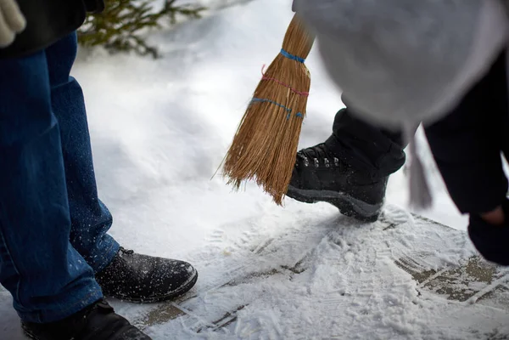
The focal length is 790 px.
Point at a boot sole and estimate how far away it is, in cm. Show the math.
Pixel: (338, 202)
Edges: (288, 189), (379, 213)
Apparent span = sqrt((379 - 288)^2 + (213 - 189)^2) = 94 px
True span ≈ 27.3 cm
Distance from the camera = focal length * true span / apparent span = 790 * 27.3 / 94 = 229.4 cm
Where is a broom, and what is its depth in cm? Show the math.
Pixel: (274, 120)
Edges: (257, 183), (301, 21)
Apparent span = sqrt((301 - 257)^2 + (183 - 21)^2) = 168 px
True span ≈ 45.4 cm
Distance from the camera = focal length * true span / apparent span = 790 * 45.4 / 168 = 213.5 cm
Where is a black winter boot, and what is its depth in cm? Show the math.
Pixel: (145, 277)
Edges: (96, 277), (197, 278)
Apparent span = sqrt((197 - 96)^2 + (278 - 277)^2) = 101 px
True span ≈ 26.1 cm
Distance from the camera = focal length * true span / apparent span = 790 * 26.1 / 101 = 204.1 cm
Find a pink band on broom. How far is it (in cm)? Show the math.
Pixel: (282, 83)
Edges: (261, 72), (308, 95)
Apparent span = sqrt((308 - 261)^2 + (95 - 72)^2) = 52 px
True span ≈ 14.1 cm
Distance from the camera = focal length * true span / apparent span = 790 * 14.1 / 52 = 214.2 cm
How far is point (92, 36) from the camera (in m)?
3.017
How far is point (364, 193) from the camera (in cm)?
224.8
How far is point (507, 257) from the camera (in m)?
1.651
